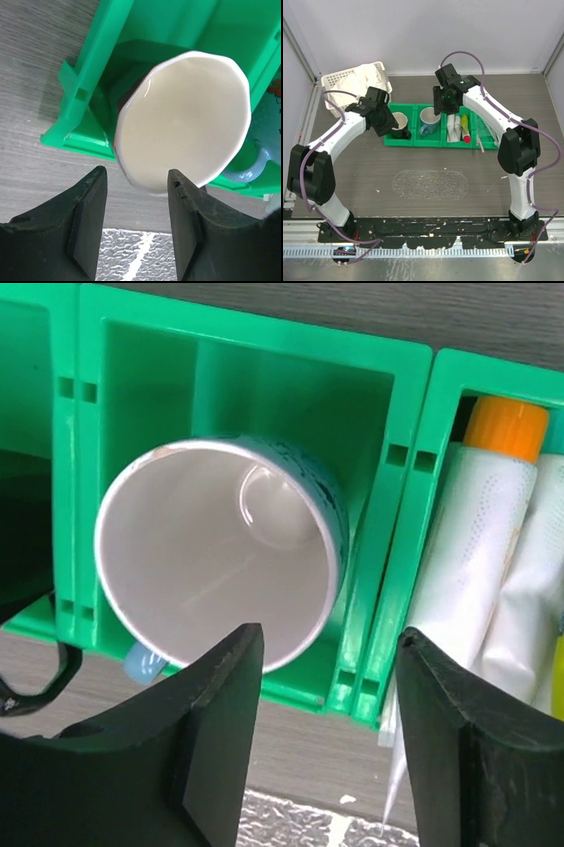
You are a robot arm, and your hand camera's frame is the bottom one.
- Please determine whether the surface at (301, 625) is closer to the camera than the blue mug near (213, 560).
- Yes.
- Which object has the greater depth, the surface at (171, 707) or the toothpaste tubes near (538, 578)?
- Probably the toothpaste tubes near (538, 578).
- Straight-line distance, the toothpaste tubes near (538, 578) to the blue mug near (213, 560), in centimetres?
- Estimated: 13.4 cm.
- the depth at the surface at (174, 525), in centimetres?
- It's roughly 20.1 cm from the lens.
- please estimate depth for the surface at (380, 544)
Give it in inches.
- 7.0 in, roughly.
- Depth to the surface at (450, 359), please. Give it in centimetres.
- 15.2 cm.
